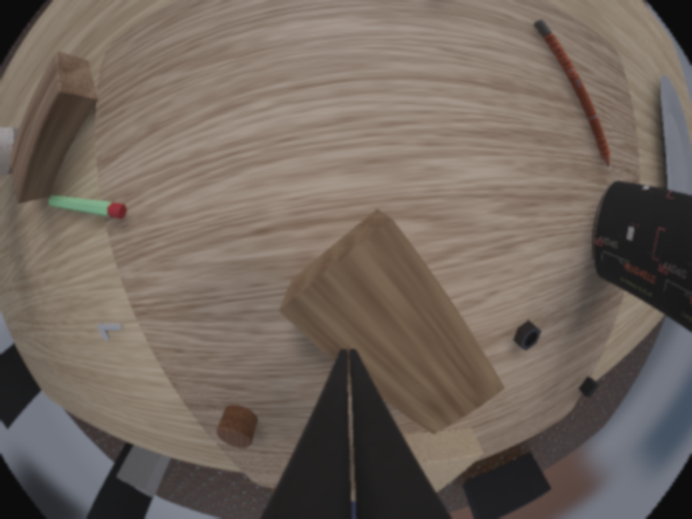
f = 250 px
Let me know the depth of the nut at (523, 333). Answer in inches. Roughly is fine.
Maybe 4 inches.

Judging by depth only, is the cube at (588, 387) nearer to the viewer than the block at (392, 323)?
No

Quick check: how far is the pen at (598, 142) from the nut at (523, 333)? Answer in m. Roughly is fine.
0.13 metres or so.

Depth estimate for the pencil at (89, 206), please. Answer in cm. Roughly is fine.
I'd say 8 centimetres.

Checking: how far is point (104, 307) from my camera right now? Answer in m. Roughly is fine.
It's roughly 0.11 metres from the lens.

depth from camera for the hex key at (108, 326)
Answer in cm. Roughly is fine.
I'd estimate 11 centimetres.

